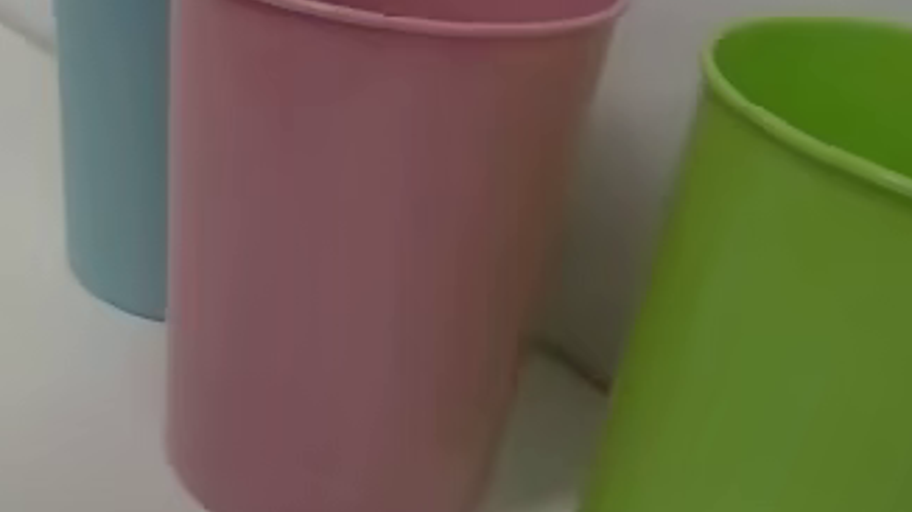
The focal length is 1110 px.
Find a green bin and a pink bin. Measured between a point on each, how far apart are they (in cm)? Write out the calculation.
Green bin: at (812, 395), depth ≈ 30.4 cm
Pink bin: at (367, 160), depth ≈ 34.9 cm
Difference in the image plane ≈ 14.3 cm
Depth difference = 34.9 - 30.4 = 4.5 cm
Total distance = sqrt(difference in the image plane^2 + depth difference^2) = sqrt(14.3^2 + 4.5^2) = 15.0 cm
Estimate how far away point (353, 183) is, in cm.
35.4
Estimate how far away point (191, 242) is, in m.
0.405
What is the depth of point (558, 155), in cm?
37.3
